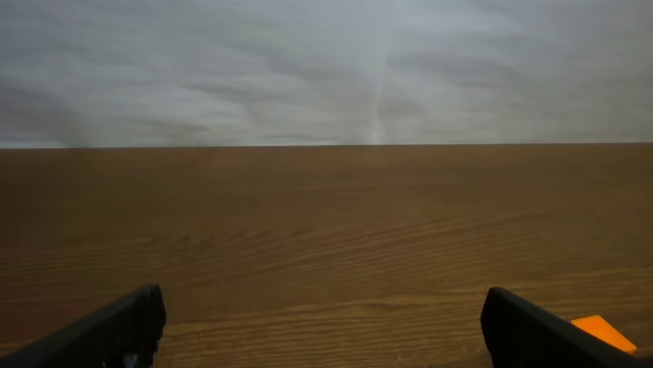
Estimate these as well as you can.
Q1. How far apart sideways are the gripper tips and the small orange plastic cube at pixel (593,323), and in what direction? I need it in cm. Leave out the unit. Positive means right.
A1. 25.5

Q2. How deep is the small orange plastic cube at pixel (593,323) relative to the fingertips, in the gripper's pointing direction? I need it in cm. Leave out the unit.
A2. 17.0

Q3. Looking through the gripper camera, what's the vertical distance between the gripper's aim line and the small orange plastic cube at pixel (593,323)? I need it in cm. Leave out the unit. Use signs: + is down.
A3. 18.8

